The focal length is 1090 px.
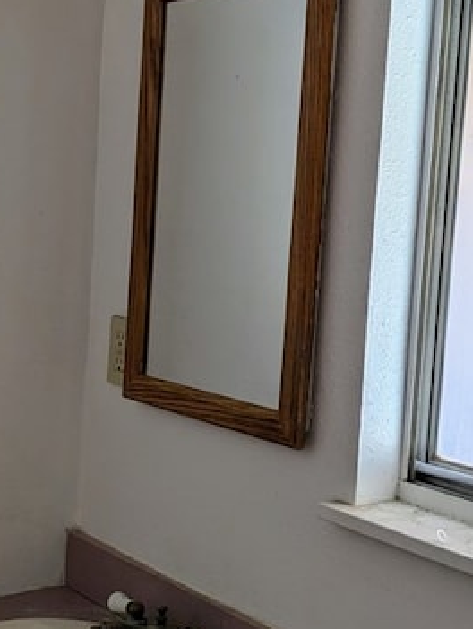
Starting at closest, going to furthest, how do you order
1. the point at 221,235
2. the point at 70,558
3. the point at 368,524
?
1. the point at 368,524
2. the point at 221,235
3. the point at 70,558

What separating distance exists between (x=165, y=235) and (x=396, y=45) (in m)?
0.53

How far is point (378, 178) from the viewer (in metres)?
1.45

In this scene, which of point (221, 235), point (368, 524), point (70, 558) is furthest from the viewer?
point (70, 558)

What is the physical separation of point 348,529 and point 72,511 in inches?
28.1

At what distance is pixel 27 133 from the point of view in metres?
1.88

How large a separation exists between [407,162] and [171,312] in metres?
0.50

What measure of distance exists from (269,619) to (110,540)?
0.43 meters

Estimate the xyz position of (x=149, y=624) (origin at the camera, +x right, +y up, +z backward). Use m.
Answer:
(-0.13, -0.47, -1.66)

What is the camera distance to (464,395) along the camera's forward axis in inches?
58.6

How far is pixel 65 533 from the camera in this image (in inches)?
79.2

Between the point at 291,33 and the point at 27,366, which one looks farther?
the point at 27,366

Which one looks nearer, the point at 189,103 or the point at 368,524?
the point at 368,524

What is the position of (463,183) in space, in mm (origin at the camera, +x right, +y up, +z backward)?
(314, 181, -1492)

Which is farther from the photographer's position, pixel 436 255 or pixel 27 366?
pixel 27 366

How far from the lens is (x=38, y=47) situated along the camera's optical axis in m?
1.88

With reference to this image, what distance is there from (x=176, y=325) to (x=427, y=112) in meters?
0.55

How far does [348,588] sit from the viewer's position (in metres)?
1.48

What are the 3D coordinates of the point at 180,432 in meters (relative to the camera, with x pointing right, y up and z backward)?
(-0.09, -0.19, -1.78)

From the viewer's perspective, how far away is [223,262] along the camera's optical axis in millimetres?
1688

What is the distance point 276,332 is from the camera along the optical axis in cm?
159

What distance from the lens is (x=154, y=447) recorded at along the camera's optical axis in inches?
72.2

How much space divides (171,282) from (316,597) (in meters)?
0.56
